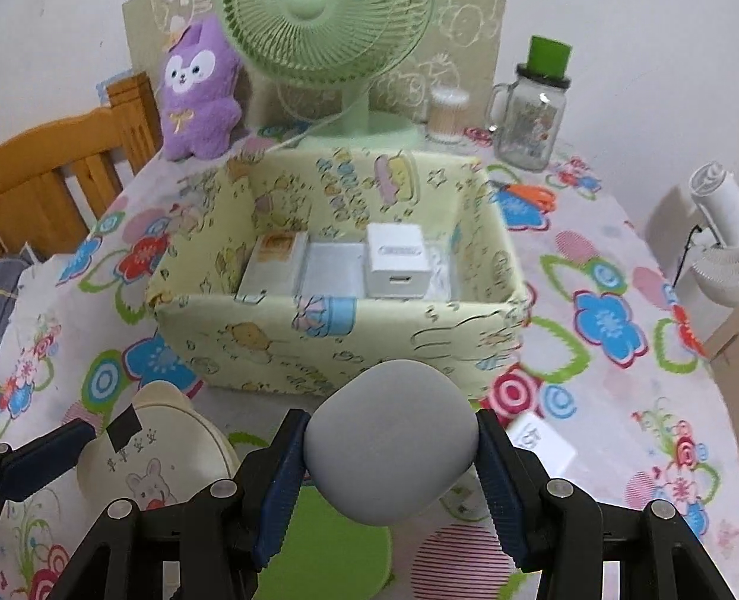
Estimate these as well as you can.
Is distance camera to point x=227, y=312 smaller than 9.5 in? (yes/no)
Yes
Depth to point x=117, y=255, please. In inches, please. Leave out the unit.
13.5
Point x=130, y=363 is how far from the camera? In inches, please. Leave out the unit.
9.9
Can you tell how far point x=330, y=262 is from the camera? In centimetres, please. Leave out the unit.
30.5
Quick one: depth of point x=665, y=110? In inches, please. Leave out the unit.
17.6
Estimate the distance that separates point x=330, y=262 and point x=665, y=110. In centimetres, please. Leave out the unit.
68.3
